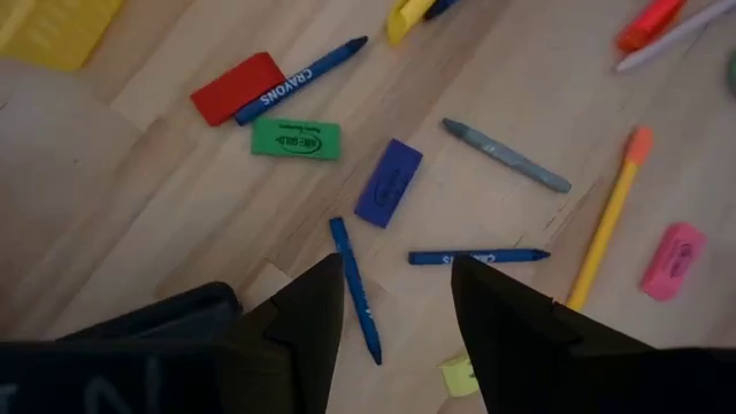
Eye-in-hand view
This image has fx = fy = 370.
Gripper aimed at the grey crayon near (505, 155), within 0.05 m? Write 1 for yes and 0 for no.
0
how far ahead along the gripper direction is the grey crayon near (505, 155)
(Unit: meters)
around 0.125 m
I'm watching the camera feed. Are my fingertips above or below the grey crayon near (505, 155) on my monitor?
below
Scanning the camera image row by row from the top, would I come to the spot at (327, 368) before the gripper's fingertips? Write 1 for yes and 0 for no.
0
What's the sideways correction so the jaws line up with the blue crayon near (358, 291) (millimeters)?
left 17 mm
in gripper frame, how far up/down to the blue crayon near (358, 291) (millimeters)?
down 61 mm
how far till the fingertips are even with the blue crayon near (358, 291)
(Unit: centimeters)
around 8.8 cm
